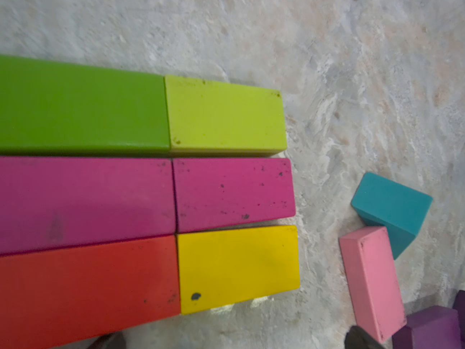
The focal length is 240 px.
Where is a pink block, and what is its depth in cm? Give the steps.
Location: (373, 281)
Edge pixels: (349, 290), (397, 279)
Span in pixels = sqrt((397 - 349)^2 + (290 - 279)^2) = 49 px
True span: about 3.2 cm
Depth = focal length * true span / span in pixels = 240 * 3.2 / 49 = 15.7 cm
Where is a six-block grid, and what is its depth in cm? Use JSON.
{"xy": [128, 188], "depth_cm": 9.0}
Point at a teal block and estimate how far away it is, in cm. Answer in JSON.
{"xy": [389, 206], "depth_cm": 15.7}
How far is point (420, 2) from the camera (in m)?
0.225
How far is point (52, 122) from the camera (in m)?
0.082
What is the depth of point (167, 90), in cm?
10.0
